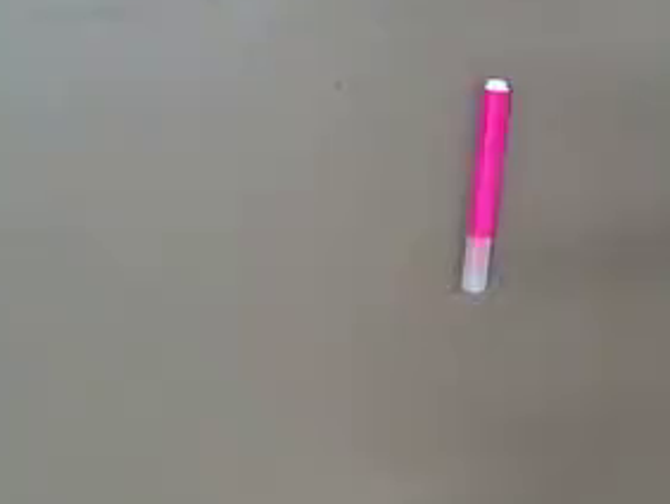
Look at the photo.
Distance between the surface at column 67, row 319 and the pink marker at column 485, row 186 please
~28.1 cm

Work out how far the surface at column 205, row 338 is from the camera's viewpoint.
~60.8 cm

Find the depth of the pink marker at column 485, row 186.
~55.5 cm

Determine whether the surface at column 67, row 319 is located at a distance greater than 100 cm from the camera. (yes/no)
no

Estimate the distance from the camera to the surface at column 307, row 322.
~59.9 cm

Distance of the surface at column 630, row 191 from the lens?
~55.9 cm

